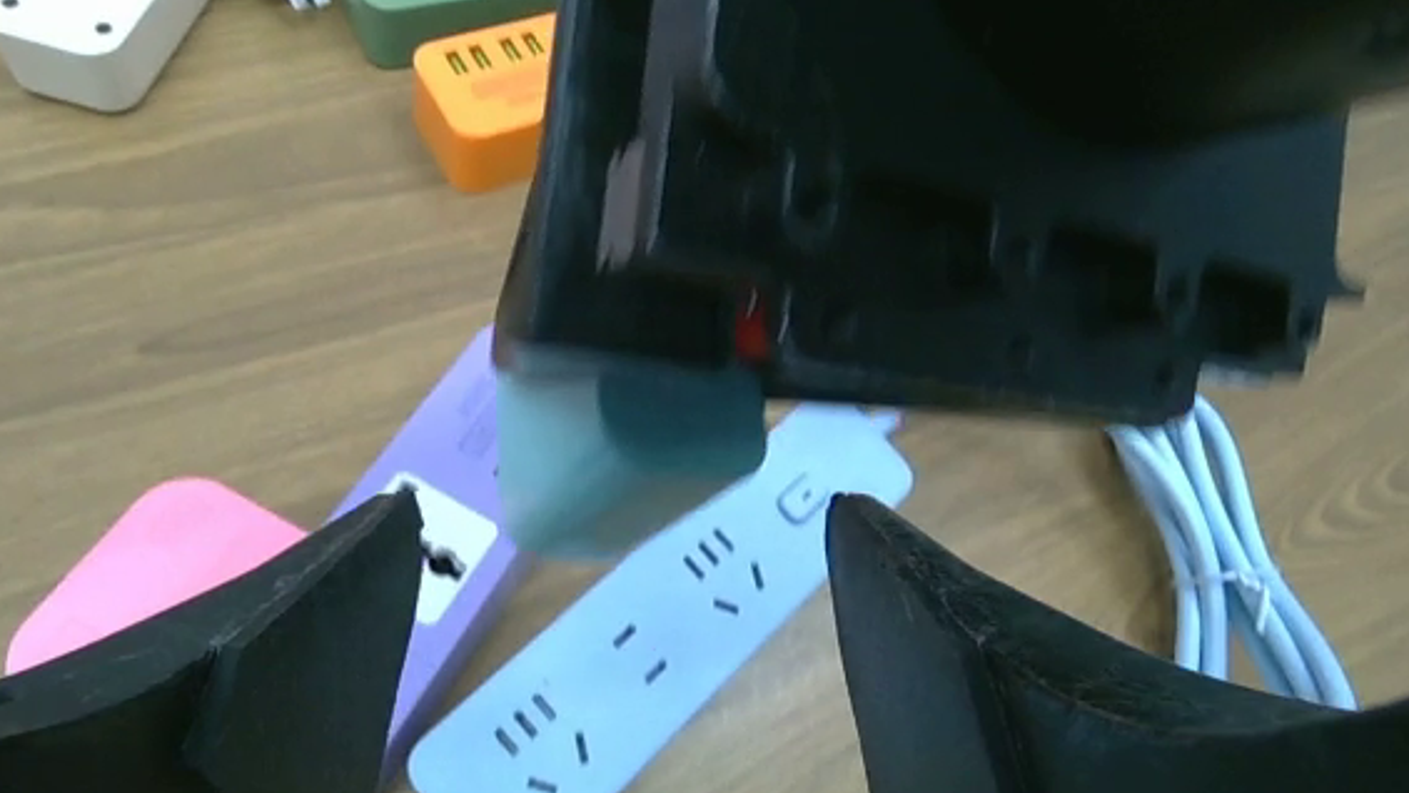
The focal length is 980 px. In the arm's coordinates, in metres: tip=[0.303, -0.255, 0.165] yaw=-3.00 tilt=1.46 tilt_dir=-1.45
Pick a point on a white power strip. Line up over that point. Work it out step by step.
White power strip: at (564, 726)
Where the gripper would land: (624, 511)
Error right in the image ≈ 0.003 m
Error up in the image ≈ 0.000 m
Image right, in the arm's axes = (cos(yaw), sin(yaw)) = (cos(-3.00), sin(-3.00)) = (-0.990, -0.141)
Image up, in the arm's axes = (-sin(yaw), cos(yaw)) = (0.141, -0.990)
Move = error right × image right + error up × image up = 0.003 × (-0.990, -0.141) + 0.000 × (0.141, -0.990) = (-0.003, 0.000) m
Goal = tip + move = (0.303, -0.255) + (-0.003, 0.000) = (0.300, -0.255) m
Length of the move = √((-0.003)² + 0.000²) = 0.003 m
Already lined up (within 0.02 m)? 0.003 < 0.02, so yes
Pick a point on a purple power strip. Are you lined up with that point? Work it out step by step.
Purple power strip: at (442, 452)
Where the gripper would land: (624, 511)
Error right in the image ≈ -0.036 m
Error up in the image ≈ 0.073 m
Image right, in the arm's axes = (cos(yaw), sin(yaw)) = (cos(-3.00), sin(-3.00)) = (-0.990, -0.141)
Image up, in the arm's axes = (-sin(yaw), cos(yaw)) = (0.141, -0.990)
Move = error right × image right + error up × image up = -0.036 × (-0.990, -0.141) + 0.073 × (0.141, -0.990) = (0.046, -0.067) m
Goal = tip + move = (0.303, -0.255) + (0.046, -0.067) = (0.349, -0.322) m
Length of the move = √(0.046² + (-0.067)²) = 0.081 m
Lined up (within 0.02 m)? 0.081 ≥ 0.02, so no
